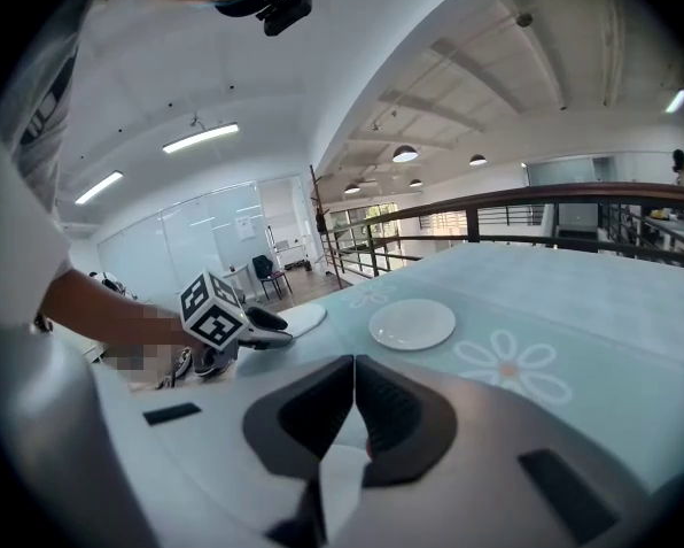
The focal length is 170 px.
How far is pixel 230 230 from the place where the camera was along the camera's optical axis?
10.231 ft

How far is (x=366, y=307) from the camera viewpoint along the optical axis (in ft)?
1.340

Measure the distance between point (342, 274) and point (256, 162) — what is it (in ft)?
9.438

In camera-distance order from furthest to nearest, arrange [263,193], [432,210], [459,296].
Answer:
1. [263,193]
2. [432,210]
3. [459,296]

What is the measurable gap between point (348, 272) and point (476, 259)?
2.804 meters

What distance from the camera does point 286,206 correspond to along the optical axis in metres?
4.399

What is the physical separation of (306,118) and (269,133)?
0.958 meters

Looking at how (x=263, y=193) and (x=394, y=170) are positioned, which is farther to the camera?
(x=394, y=170)

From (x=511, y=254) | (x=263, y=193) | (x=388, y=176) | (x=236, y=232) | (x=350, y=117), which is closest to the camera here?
(x=511, y=254)

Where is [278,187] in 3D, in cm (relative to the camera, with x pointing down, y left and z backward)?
(-193.9, 146.5, -361.5)

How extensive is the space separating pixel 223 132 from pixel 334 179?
12.342 ft

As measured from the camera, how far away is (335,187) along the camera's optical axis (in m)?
5.231

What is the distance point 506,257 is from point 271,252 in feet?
11.970

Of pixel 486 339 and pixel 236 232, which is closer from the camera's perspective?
pixel 486 339

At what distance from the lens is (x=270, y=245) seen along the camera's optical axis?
3435 mm

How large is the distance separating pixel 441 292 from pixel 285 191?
14.203 ft

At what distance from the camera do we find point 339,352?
0.280 m

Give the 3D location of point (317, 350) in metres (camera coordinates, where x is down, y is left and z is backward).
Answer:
(0.137, 0.045, -0.296)

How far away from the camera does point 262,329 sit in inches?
11.39

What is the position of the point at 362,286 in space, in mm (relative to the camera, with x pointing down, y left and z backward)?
(40, -63, -542)

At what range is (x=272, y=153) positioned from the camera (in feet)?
10.034

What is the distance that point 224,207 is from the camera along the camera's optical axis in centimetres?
299.8

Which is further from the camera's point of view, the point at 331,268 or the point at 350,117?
the point at 331,268
